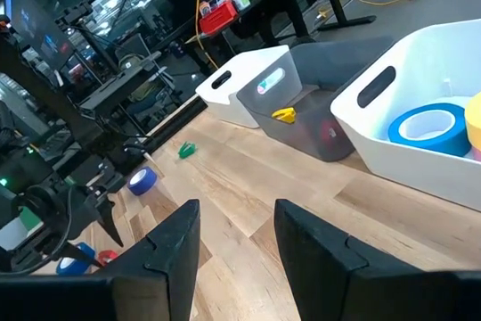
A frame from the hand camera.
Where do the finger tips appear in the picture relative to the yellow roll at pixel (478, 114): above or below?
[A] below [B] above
[A]

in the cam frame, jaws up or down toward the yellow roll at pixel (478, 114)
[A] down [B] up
[B]

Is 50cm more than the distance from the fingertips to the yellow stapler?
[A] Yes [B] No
[A]

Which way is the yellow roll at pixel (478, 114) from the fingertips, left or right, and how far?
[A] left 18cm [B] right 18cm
[B]

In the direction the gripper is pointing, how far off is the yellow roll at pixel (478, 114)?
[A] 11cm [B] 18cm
[A]

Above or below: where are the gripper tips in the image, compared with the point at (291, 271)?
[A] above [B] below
[A]

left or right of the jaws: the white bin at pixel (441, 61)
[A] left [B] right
[B]

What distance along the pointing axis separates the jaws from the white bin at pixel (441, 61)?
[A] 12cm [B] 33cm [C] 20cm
[C]

